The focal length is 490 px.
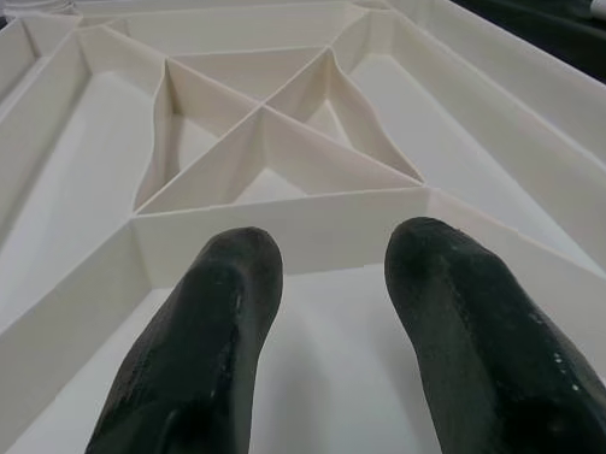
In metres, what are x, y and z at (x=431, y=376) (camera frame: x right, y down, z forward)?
(0.021, 0.024, 0.082)

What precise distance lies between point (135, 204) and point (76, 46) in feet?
0.761

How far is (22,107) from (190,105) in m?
0.091

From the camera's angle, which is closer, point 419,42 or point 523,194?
point 523,194

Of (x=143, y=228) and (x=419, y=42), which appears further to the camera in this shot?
(x=419, y=42)

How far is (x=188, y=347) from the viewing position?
62 millimetres

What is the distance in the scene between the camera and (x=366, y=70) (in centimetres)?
35.7

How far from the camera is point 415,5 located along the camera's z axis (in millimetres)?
415

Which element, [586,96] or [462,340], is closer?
[462,340]

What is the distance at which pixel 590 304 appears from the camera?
0.488 ft

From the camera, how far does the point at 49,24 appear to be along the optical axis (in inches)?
14.70

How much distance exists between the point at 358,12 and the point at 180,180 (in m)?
0.275

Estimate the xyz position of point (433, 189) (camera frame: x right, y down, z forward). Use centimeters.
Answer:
(4.8, -1.4, 18.3)

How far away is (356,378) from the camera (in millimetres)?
140

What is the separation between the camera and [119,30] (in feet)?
1.246

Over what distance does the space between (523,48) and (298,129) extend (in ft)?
0.542

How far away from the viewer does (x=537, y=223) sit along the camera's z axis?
212mm

